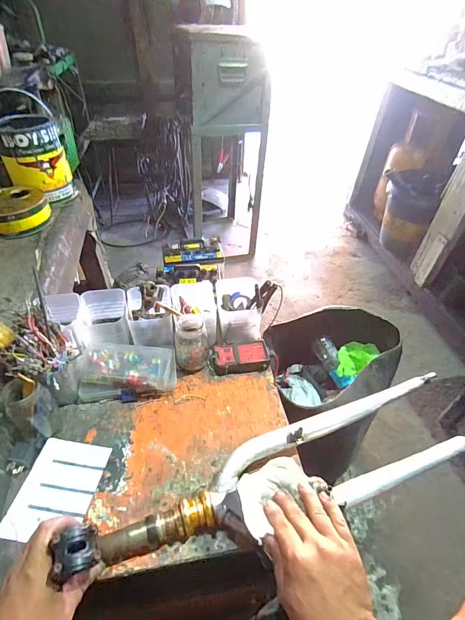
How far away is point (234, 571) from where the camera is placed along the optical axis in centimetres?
79.6

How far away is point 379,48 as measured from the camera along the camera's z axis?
1.91 m

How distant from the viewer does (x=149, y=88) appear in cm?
207.1

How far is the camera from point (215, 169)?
2.52m

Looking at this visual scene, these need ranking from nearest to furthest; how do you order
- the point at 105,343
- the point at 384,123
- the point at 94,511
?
the point at 94,511 < the point at 105,343 < the point at 384,123

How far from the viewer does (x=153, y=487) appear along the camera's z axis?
1.698 feet

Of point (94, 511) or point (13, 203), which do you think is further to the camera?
point (13, 203)

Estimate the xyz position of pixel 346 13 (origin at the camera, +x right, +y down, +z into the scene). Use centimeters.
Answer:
(64.9, -168.3, 196.2)

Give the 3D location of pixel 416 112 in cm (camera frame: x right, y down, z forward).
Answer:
(90.8, -97.4, 169.9)

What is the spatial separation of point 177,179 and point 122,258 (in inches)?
18.77

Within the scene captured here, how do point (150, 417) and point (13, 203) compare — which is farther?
point (13, 203)

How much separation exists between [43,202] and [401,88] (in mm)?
1767

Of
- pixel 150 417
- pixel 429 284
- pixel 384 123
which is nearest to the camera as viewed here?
pixel 150 417

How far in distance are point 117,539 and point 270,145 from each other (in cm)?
227.4

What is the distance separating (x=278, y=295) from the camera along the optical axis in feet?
5.17

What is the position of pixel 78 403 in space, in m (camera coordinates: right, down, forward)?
(-0.275, 0.167, 0.617)

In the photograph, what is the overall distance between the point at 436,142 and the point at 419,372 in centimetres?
112.2

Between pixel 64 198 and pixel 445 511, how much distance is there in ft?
4.55

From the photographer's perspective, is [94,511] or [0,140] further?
[0,140]

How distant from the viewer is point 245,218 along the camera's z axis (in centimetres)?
202.2

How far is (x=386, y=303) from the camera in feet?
5.22

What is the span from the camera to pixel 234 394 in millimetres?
638

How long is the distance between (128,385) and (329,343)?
60.8 centimetres
